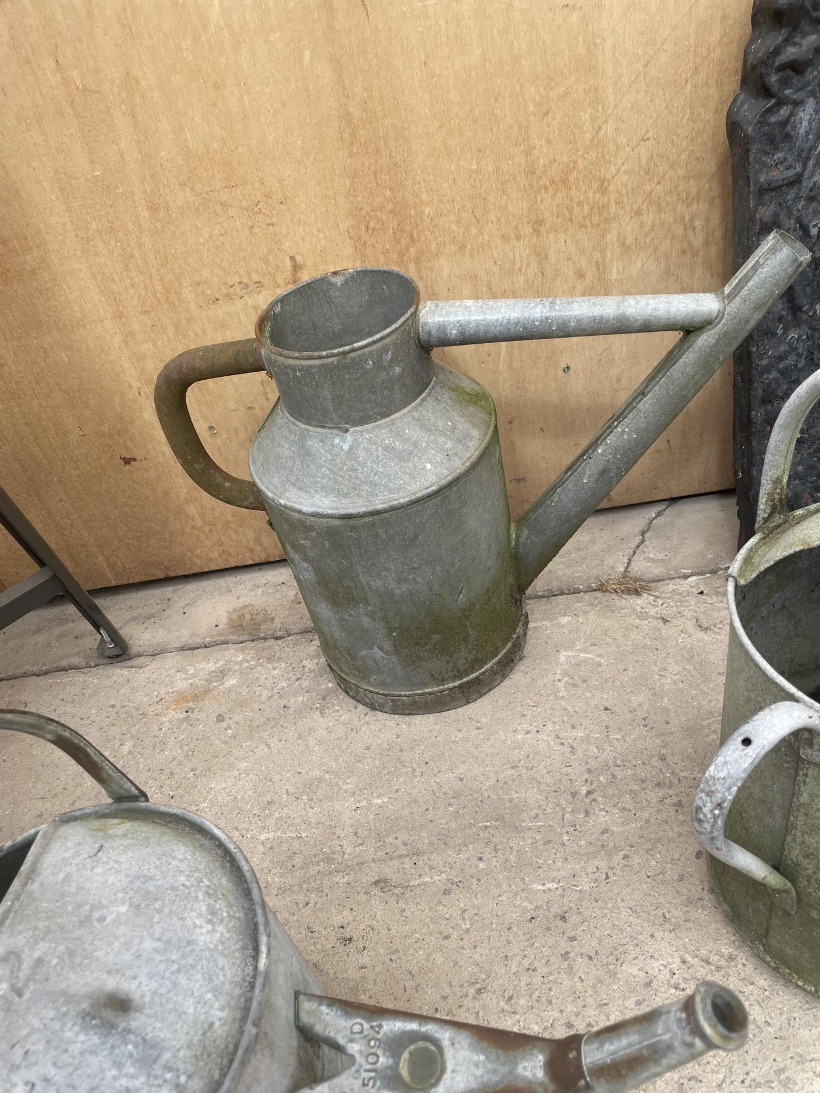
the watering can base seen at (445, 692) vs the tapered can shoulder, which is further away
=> watering can base
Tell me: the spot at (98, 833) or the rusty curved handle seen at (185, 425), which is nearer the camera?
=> spot at (98, 833)
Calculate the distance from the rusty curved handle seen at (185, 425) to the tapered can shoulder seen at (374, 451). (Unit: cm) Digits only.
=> 21
